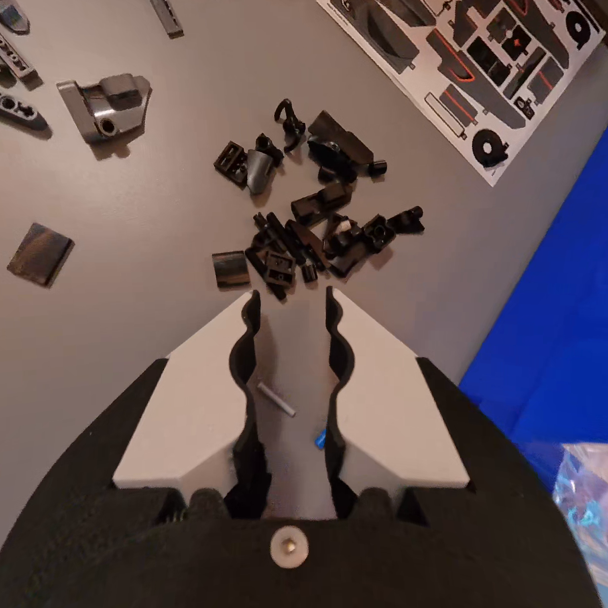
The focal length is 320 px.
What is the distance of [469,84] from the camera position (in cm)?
21.8

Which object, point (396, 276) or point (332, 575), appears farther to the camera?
point (396, 276)

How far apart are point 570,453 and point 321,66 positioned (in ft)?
0.750

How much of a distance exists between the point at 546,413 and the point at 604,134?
222 millimetres

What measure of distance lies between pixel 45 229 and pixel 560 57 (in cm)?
33.5

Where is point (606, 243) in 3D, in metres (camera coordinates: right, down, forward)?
(0.147, -0.028, 0.165)

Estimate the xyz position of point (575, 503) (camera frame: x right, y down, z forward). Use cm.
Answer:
(11.2, 8.3, 13.3)

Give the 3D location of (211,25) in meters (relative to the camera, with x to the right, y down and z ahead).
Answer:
(-0.049, -0.145, 0.177)

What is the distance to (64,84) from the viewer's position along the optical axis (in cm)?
14.0

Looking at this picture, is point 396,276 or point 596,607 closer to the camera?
point 596,607

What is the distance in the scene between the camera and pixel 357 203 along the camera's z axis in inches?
7.46

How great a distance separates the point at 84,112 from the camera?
145 millimetres

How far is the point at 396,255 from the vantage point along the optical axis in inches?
7.58

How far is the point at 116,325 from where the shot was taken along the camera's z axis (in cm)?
15.0

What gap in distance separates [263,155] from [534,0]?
0.229 m

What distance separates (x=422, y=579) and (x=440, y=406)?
4.0 centimetres

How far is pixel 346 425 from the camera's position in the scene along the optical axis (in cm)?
7.2

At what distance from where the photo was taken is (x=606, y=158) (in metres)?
0.215

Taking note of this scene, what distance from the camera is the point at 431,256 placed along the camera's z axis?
0.199 metres

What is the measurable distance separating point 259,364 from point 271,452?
46mm
